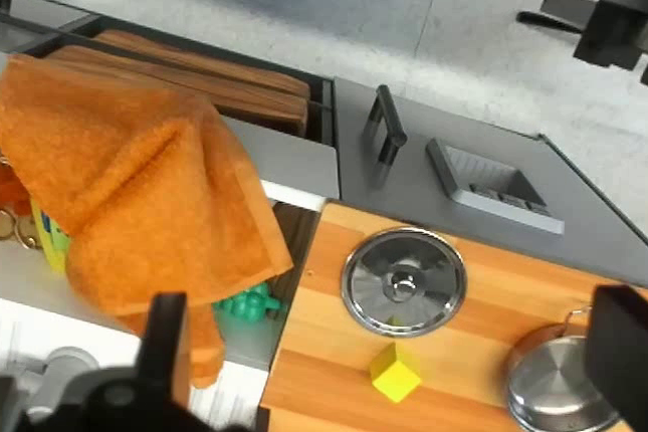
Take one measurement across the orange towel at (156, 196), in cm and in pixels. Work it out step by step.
Real size ≈ 15.2 cm
Edge pixels: (71, 241), (243, 151)
Apparent size = √((243 − 71)² + (241 − 151)²) = 194 px
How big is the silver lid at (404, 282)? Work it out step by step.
Real size ≈ 9.9 cm
Edge pixels: (342, 293), (466, 272)
Apparent size = √((466 − 342)² + (293 − 272)²) = 126 px
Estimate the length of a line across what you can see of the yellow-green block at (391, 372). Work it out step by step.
Real size ≈ 3.8 cm
Edge pixels: (376, 357), (411, 391)
Apparent size = √((411 − 376)² + (391 − 357)²) = 49 px
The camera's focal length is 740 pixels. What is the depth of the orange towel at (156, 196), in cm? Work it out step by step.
Depth = focal length × real size ÷ apparent size = 740 × 15.2 ÷ 194 = 58.0 cm
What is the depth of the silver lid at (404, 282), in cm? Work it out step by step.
Depth = focal length × real size ÷ apparent size = 740 × 9.9 ÷ 126 = 58.1 cm
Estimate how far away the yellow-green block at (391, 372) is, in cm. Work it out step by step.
Depth = focal length × real size ÷ apparent size = 740 × 3.8 ÷ 49 = 57.4 cm
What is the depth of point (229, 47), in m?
1.14
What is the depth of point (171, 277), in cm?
57.4
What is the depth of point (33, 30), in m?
0.88
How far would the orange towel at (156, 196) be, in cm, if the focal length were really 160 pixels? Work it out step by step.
Depth = focal length × real size ÷ apparent size = 160 × 15.2 ÷ 194 = 12.5 cm
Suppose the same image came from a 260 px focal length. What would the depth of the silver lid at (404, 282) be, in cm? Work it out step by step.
Depth = focal length × real size ÷ apparent size = 260 × 9.9 ÷ 126 = 20.4 cm
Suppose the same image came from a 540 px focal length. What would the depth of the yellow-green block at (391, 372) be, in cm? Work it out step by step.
Depth = focal length × real size ÷ apparent size = 540 × 3.8 ÷ 49 = 41.9 cm
